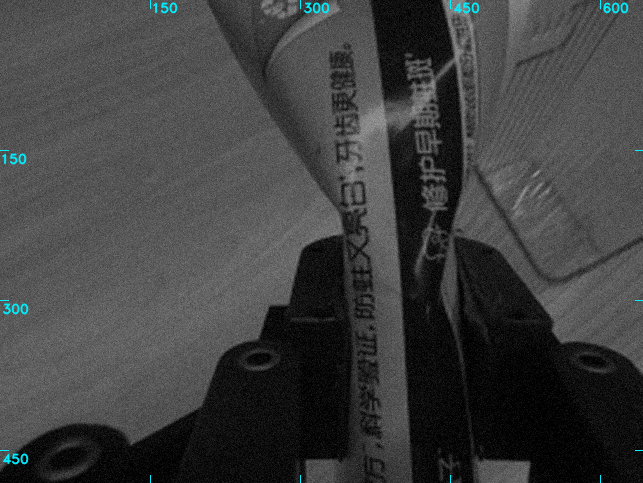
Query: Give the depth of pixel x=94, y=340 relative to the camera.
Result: Its depth is about 25.5 cm.
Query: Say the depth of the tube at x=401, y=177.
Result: It's roughly 8.1 cm from the lens.
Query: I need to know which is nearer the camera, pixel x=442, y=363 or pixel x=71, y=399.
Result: Pixel x=442, y=363 is in front.
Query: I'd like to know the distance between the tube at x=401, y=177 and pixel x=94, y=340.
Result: They're about 22.1 cm apart.
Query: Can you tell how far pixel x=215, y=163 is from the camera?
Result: It's roughly 29.6 cm from the lens.
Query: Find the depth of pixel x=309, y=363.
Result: Close to 8.0 cm.
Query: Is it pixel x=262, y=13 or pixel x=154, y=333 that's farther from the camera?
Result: Pixel x=154, y=333 is deeper.
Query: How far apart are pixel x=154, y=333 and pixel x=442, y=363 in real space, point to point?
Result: Just about 20.6 cm.
